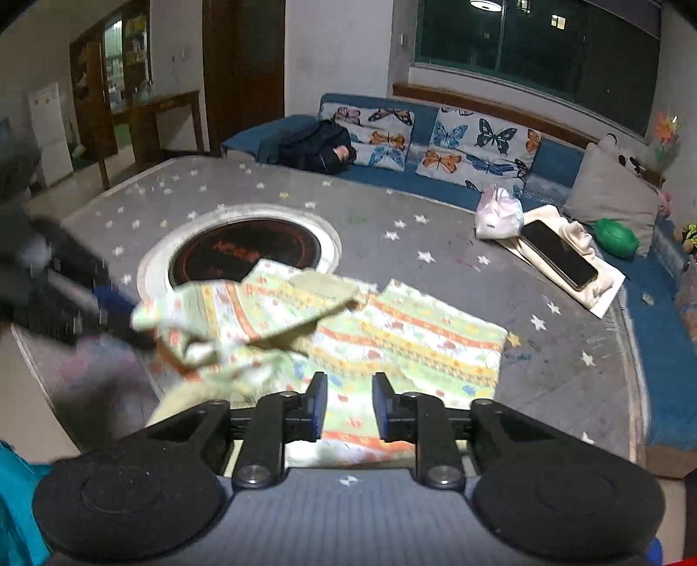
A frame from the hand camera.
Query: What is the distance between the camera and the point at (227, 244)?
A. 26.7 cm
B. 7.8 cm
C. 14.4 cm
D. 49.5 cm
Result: D. 49.5 cm
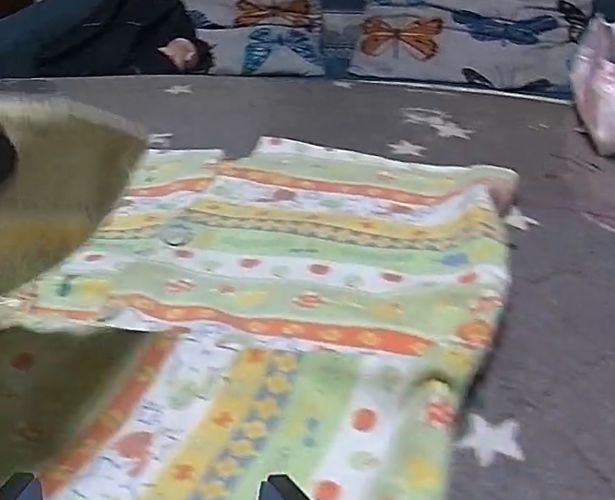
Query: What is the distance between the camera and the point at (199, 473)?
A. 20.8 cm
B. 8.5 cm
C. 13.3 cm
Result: A. 20.8 cm
